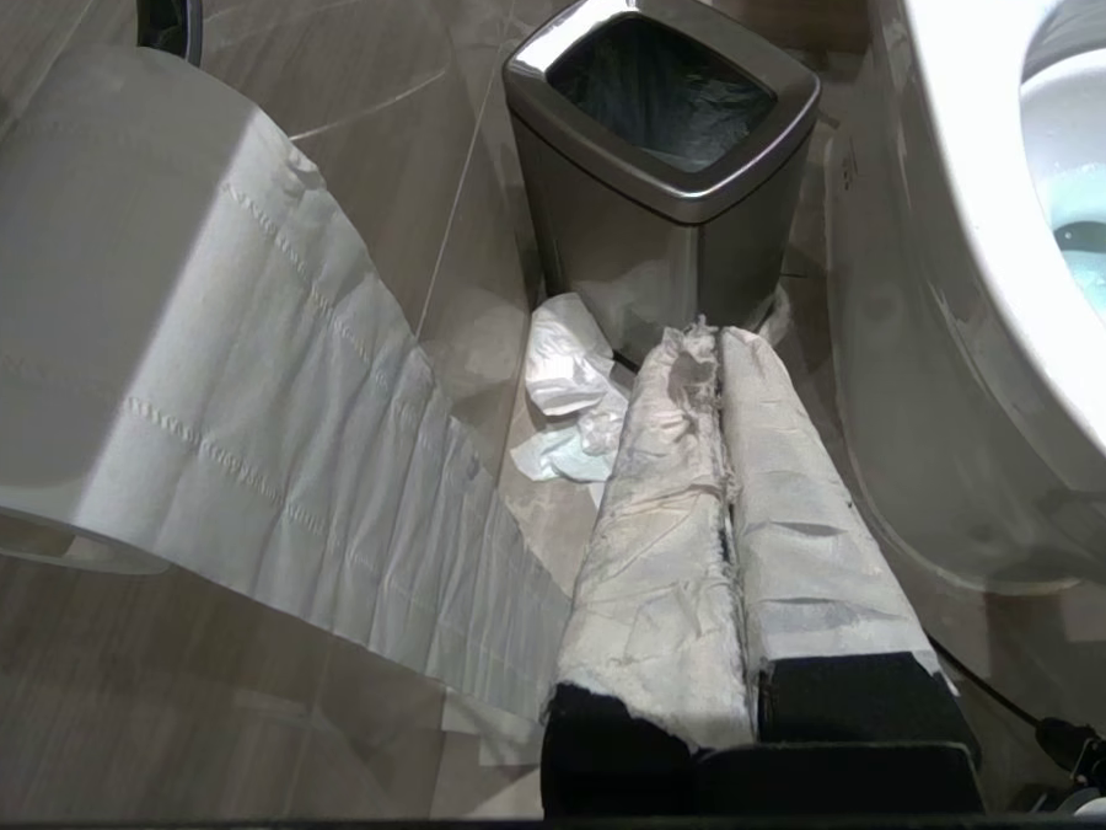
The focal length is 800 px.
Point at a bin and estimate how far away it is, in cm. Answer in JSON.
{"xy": [661, 106], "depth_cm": 72.7}
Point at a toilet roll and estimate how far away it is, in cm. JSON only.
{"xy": [143, 383], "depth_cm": 15.2}
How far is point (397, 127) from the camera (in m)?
0.487
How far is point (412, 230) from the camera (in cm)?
52.8
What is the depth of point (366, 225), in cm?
45.6
